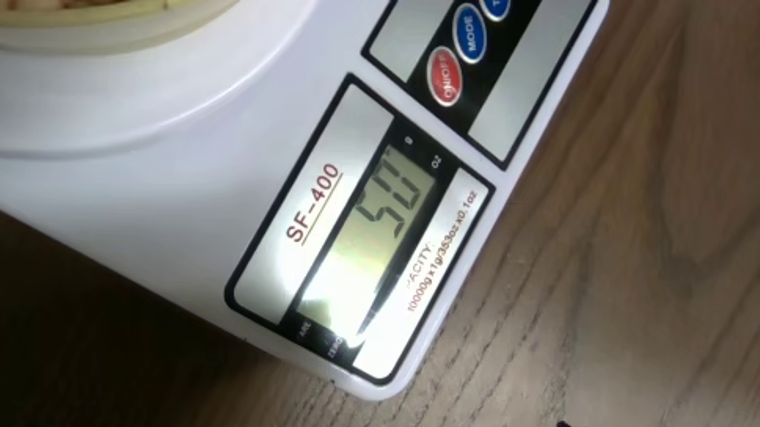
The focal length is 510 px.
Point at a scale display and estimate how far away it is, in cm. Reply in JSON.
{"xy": [343, 272], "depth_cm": 13.9}
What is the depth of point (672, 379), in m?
0.190
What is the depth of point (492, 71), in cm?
14.7
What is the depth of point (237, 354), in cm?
15.2
